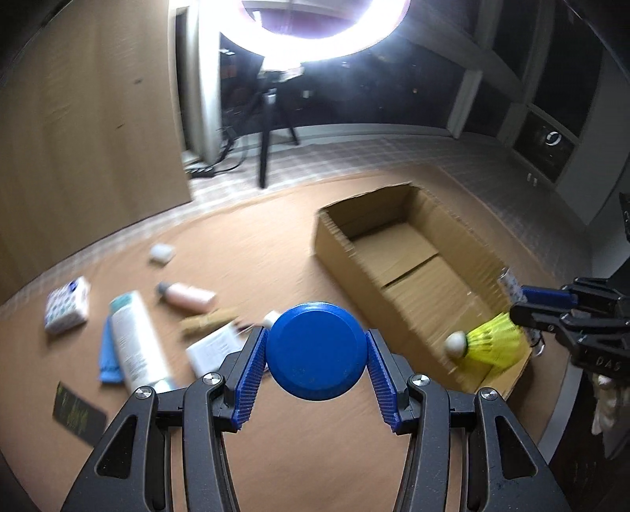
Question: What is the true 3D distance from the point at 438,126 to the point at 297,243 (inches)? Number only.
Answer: 32.0

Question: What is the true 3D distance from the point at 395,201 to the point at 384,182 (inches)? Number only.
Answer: 4.6

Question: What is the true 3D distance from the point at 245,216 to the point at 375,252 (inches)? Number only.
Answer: 7.1

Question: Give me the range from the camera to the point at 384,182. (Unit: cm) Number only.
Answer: 41.0

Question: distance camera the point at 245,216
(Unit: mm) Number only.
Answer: 317

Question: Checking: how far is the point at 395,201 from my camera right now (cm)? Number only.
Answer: 31.2

